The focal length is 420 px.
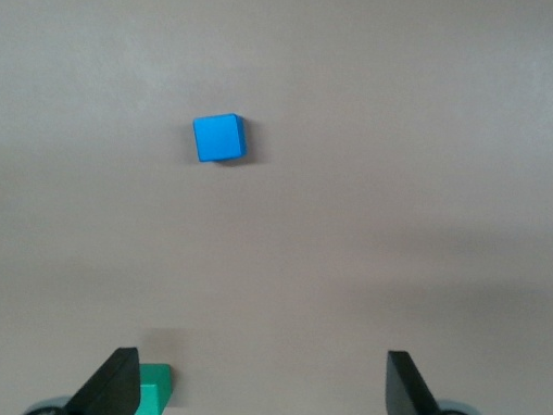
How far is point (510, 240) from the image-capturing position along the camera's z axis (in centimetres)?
52.3

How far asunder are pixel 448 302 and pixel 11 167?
0.59 metres

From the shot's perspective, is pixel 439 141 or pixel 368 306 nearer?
pixel 439 141

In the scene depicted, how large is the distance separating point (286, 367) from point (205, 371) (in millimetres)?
112

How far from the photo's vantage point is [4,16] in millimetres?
515

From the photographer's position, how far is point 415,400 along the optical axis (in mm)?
114

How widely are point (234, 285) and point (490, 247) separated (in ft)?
1.10

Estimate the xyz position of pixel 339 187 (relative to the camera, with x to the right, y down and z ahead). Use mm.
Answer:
(79, -25, 525)

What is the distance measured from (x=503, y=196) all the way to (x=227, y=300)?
0.38 m

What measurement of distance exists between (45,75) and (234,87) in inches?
9.20

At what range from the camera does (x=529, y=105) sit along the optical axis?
1.614 ft

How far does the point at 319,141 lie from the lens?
517mm

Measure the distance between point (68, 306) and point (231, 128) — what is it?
33.9 centimetres

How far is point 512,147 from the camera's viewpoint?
0.50 m

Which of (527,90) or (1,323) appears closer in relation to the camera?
(527,90)

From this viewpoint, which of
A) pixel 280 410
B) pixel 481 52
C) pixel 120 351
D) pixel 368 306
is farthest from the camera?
pixel 280 410

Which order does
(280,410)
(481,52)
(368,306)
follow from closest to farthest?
(481,52), (368,306), (280,410)

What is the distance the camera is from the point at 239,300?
1.845 ft

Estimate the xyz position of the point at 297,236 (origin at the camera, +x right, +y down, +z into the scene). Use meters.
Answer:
(0.027, 0.037, 0.541)

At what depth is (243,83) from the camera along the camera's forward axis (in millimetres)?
510

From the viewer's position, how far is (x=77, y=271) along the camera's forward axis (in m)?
0.57

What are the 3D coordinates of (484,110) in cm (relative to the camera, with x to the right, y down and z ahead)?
(25.2, -11.8, 49.7)
